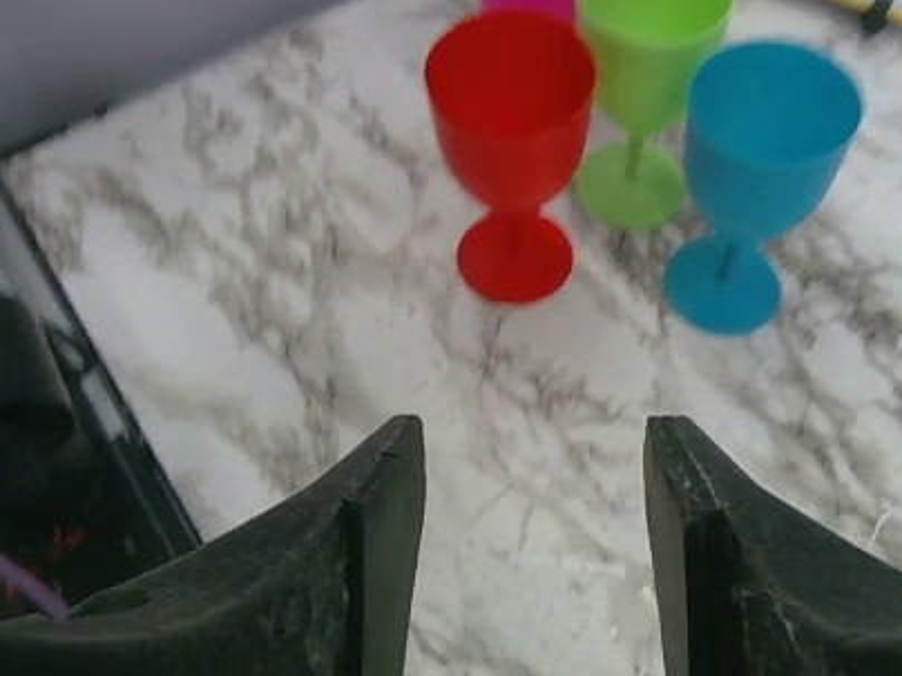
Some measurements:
Which direction, left or right from the camera's perspective, does the blue cup seen at (778, 108) travel if someone pushes it directly away from the red cup seen at (510, 74)?
right
Suppose a check flags an error unless the blue cup seen at (778, 108) sits left of the gripper from the camera's view. Would the check pass?
no
